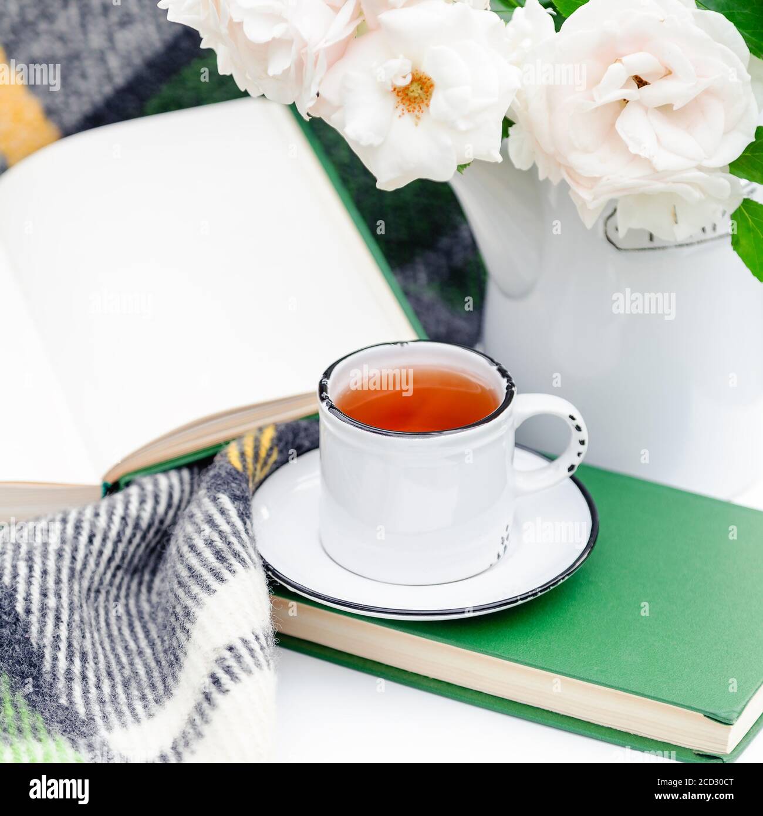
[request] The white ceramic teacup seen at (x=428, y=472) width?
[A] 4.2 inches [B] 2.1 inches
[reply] [A]
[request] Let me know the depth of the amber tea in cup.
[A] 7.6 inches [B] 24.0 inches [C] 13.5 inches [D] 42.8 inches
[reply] [B]
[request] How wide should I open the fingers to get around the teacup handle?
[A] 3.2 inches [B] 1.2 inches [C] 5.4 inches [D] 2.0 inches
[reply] [B]
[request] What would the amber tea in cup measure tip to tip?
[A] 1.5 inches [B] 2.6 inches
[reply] [B]
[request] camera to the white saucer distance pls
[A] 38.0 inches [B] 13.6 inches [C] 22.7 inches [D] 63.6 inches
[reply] [C]
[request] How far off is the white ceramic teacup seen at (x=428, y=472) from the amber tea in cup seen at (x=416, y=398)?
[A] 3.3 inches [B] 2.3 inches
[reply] [B]
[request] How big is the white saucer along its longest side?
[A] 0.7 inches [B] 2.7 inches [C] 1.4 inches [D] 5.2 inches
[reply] [D]
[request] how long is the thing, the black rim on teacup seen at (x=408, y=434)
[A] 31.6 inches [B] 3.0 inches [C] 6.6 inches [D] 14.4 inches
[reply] [B]
